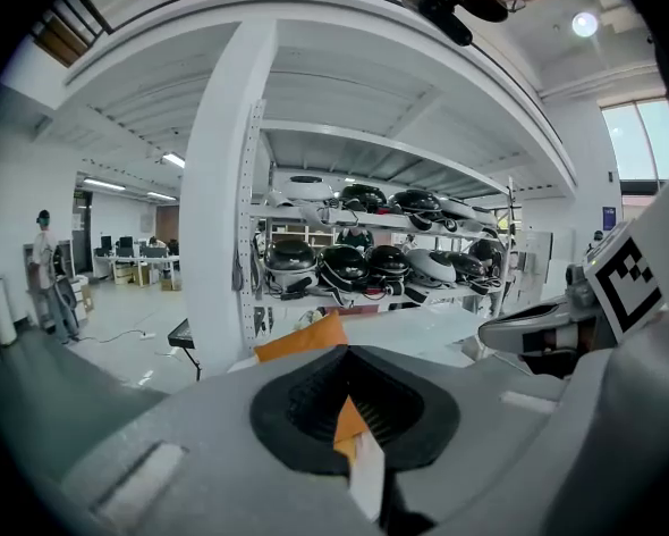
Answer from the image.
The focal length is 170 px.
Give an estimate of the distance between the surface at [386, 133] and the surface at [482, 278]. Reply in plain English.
Looks like 216.8 cm.
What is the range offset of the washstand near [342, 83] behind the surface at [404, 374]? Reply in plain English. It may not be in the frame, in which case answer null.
null
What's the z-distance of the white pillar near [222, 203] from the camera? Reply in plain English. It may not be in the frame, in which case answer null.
58.6 cm from the camera.
